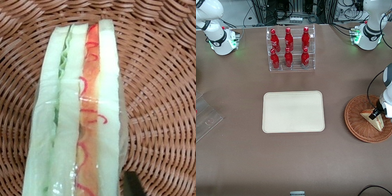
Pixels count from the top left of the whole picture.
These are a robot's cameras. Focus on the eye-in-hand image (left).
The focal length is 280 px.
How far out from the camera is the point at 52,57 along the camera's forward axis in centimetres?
18.5

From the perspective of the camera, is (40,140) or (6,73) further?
(6,73)

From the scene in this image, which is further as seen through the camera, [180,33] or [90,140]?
[180,33]

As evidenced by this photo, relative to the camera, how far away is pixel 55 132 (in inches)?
5.83

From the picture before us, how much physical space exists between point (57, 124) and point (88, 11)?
11.1 centimetres

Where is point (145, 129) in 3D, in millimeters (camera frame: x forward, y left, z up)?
(241, -40, -27)

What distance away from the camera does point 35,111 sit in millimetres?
161

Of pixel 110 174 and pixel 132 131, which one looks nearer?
pixel 110 174

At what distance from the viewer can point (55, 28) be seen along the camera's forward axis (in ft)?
0.682

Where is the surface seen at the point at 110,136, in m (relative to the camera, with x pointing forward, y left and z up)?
(0.151, -0.006, -0.021)

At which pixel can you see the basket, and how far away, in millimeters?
(192,81), 236 millimeters

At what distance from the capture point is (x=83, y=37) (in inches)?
7.60

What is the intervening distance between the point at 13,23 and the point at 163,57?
12.4 cm

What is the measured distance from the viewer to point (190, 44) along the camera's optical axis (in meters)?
0.227

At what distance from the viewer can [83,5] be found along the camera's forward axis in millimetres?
216

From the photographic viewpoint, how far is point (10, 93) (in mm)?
230

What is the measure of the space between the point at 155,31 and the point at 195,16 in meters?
0.037

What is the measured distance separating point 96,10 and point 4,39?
0.257 ft
